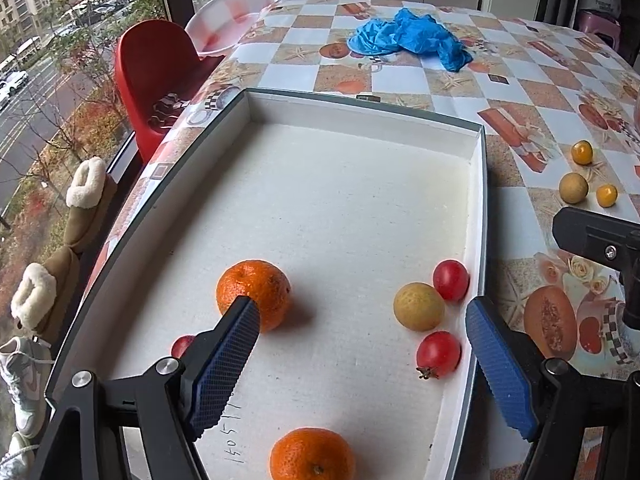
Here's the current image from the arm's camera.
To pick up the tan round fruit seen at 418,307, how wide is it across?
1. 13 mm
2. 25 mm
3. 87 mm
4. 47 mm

2

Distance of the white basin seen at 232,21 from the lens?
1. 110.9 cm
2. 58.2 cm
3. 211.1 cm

1

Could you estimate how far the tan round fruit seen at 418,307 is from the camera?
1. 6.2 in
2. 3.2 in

1

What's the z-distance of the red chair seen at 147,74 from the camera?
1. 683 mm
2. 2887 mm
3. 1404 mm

1

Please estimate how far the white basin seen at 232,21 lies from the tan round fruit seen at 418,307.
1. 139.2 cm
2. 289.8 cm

1

